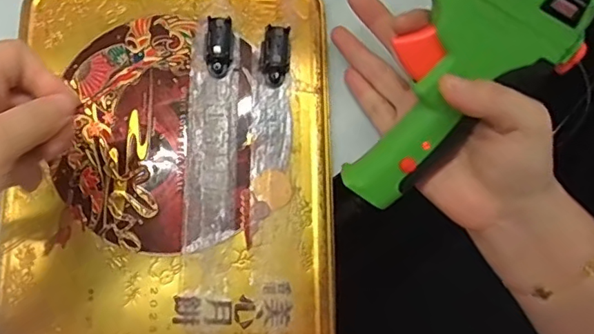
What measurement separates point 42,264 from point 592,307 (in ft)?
1.02

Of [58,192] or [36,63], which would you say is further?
[58,192]

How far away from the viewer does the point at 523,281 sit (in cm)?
32.7

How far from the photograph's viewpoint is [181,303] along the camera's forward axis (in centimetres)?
29.5

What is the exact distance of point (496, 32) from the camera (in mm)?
257

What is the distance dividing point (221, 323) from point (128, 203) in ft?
0.28

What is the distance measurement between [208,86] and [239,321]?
0.14 m

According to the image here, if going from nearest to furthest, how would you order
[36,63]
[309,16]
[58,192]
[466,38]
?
1. [36,63]
2. [466,38]
3. [58,192]
4. [309,16]

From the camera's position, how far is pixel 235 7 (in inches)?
13.02

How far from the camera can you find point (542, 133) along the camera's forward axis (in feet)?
0.89

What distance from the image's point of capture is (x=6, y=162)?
0.19 metres

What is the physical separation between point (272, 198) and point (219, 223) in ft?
0.11

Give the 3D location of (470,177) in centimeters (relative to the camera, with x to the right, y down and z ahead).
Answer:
(9.1, 0.5, 29.8)

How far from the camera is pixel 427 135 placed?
0.28m

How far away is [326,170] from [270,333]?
9.8cm

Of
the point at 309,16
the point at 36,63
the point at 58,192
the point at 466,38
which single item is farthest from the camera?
the point at 309,16

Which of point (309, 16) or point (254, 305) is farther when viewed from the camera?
point (309, 16)

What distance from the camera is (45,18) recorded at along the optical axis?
1.040ft

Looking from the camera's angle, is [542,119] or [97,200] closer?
[542,119]

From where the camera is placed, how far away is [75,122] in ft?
1.00

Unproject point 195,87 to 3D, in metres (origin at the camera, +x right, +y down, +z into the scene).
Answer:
(-0.063, -0.048, 0.317)

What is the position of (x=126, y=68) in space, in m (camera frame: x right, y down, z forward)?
(-0.106, -0.061, 0.316)

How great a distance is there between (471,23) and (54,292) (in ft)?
0.85
